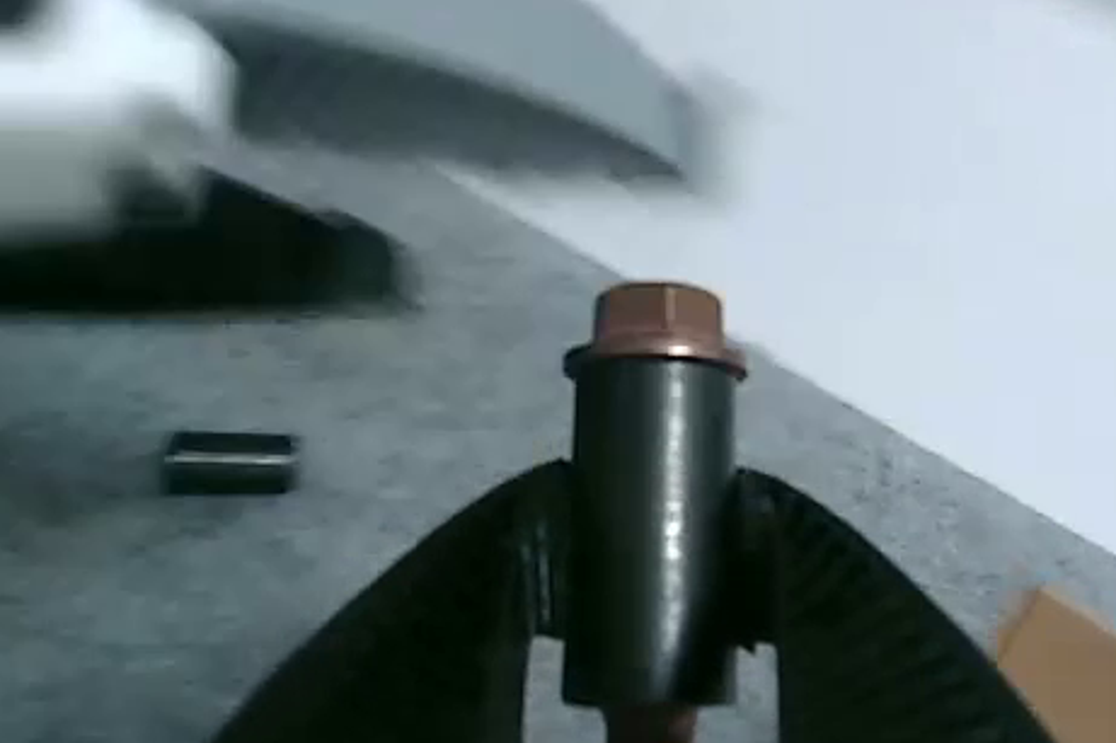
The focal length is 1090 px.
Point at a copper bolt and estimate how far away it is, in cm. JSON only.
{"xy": [657, 323], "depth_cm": 12.4}
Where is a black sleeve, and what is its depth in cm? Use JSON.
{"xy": [652, 514], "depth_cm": 11.6}
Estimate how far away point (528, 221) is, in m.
0.564
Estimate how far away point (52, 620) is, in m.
0.256
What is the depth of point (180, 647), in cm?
26.2
